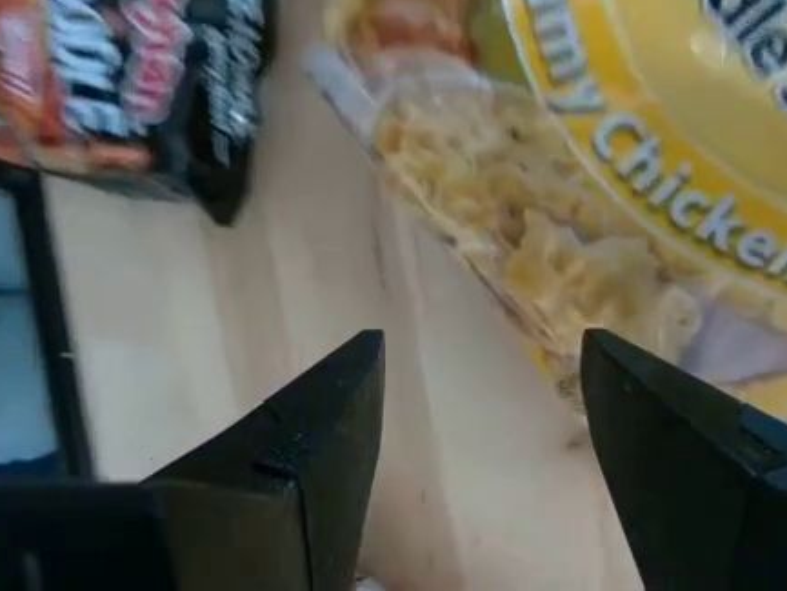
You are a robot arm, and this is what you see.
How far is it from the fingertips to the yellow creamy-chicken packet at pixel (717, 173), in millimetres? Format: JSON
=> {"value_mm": 50}
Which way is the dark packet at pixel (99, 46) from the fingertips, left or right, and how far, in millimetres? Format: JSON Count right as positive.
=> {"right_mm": -109}
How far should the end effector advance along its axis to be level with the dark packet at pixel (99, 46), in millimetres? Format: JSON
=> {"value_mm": 85}
